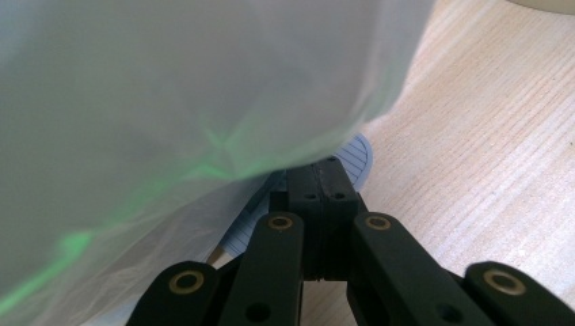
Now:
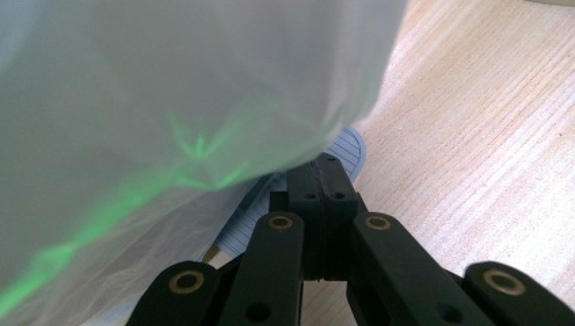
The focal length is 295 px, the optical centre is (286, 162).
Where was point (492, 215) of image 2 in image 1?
[501, 223]
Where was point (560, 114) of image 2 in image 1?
[571, 123]
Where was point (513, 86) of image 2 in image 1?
[522, 94]
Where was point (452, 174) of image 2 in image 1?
[460, 181]
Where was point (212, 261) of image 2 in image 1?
[215, 263]
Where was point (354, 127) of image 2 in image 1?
[362, 132]
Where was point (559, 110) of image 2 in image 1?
[569, 119]
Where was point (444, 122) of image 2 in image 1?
[452, 129]
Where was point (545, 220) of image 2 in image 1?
[556, 230]
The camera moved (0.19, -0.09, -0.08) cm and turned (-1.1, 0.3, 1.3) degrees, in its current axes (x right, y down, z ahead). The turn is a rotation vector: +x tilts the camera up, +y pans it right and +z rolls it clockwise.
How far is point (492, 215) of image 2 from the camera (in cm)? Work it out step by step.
Same point in image 1: (501, 223)
Lens distortion: small
Without the rotation = (501, 223) rotated by (1.1, -0.3, -1.3) degrees = (499, 212)
Shift in x = 499 - 492 = 7 px, too small to triangulate
Depth by eye: about 10.7 cm
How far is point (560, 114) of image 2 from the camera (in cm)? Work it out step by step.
Same point in image 1: (571, 123)
Lens distortion: small
Without the rotation = (571, 123) rotated by (1.1, -0.3, -1.3) degrees = (568, 111)
Shift in x = 568 - 560 = 8 px, too small to triangulate
Depth by eye: about 11.5 cm
